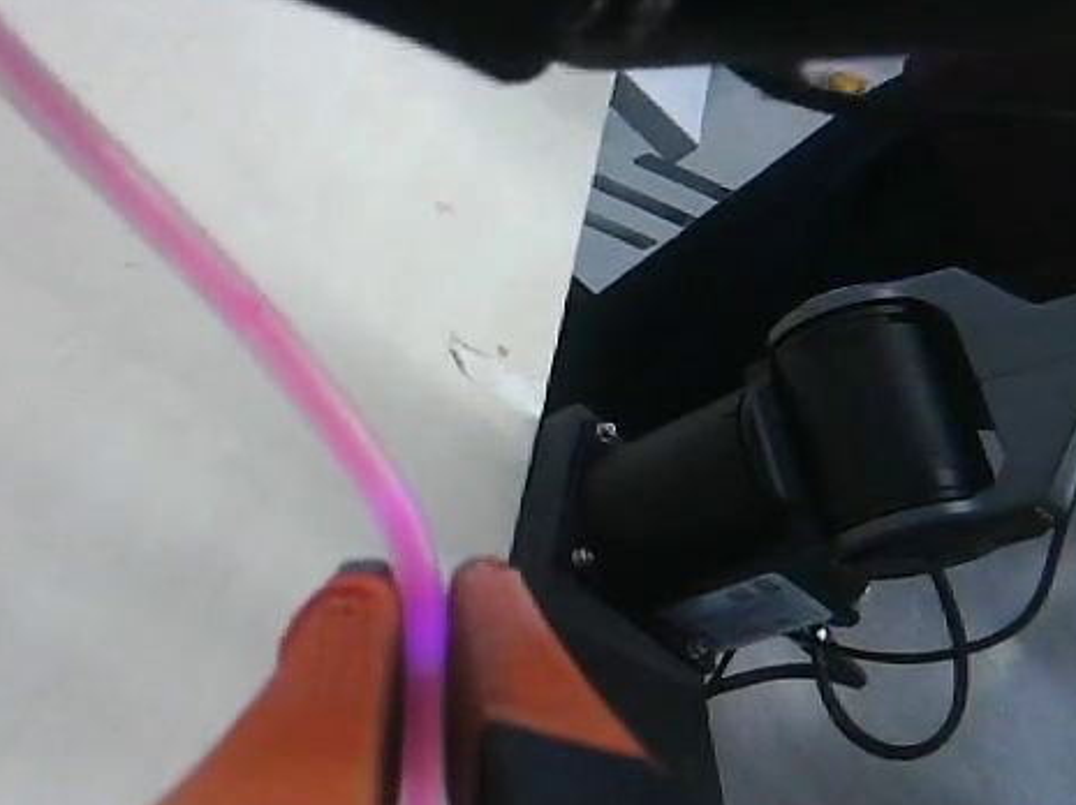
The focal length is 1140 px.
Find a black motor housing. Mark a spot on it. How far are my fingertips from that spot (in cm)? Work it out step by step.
Where the fingertips would meet: pixel (432, 638), depth ≈ 12.0 cm
Black motor housing: pixel (841, 459), depth ≈ 39.4 cm
Forward = object depth - fingertip depth = 39.4 - 12.0 = 27.4 cm
Right of the fingertips ≈ 14.4 cm
Down from the fingertips ≈ 1.1 cm
Total distance = sqrt(forward^2 + right^2 + down^2) = sqrt(27.4^2 + 14.4^2 + 1.1^2) = 31.0 cm
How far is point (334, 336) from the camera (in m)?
0.480
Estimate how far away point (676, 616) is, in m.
0.470
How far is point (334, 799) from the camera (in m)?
0.073
